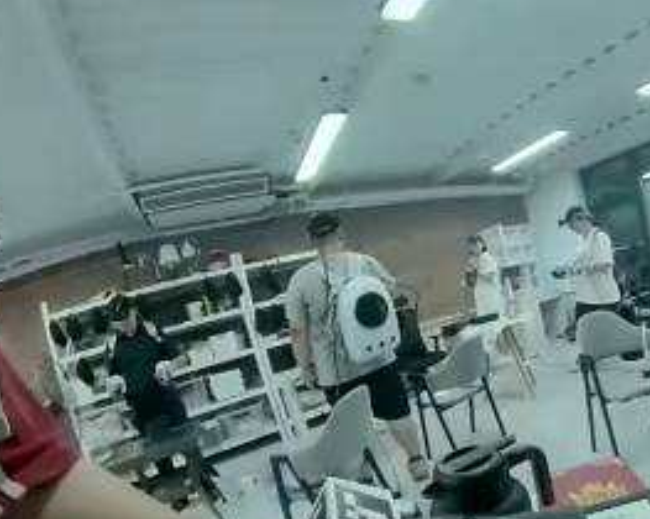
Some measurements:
Operator: How much distance separates the camera from the surface at (557, 329)?
Robot: approx. 4.57 m
Operator: How much depth separates the surface at (648, 53) from the surface at (409, 245)?
Robot: approx. 2.63 m
Operator: Is the separation between the surface at (307, 63) and the camera under 4.9 m?
Robot: yep
Operator: How far off is the surface at (307, 63) from the surface at (552, 362)?
Robot: approx. 3.72 m
Operator: Estimate the distance between the camera and the surface at (604, 164).
Robot: approx. 4.26 m
Operator: Report the depth value at the surface at (552, 362).
Robot: approx. 3.46 m
